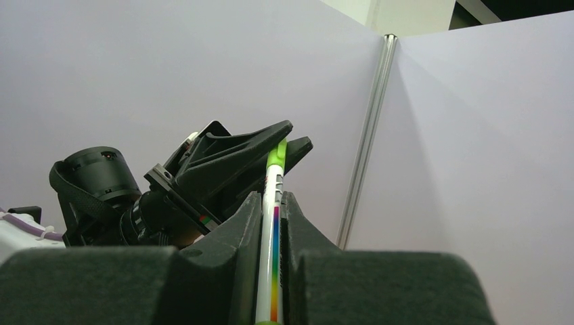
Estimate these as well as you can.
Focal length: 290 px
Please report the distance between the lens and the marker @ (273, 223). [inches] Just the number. 4.7
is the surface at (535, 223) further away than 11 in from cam yep
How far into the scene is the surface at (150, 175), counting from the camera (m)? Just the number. 0.184
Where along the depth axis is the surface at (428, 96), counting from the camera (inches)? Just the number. 29.8
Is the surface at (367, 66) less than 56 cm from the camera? nope
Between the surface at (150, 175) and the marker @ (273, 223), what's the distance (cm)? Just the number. 10.3
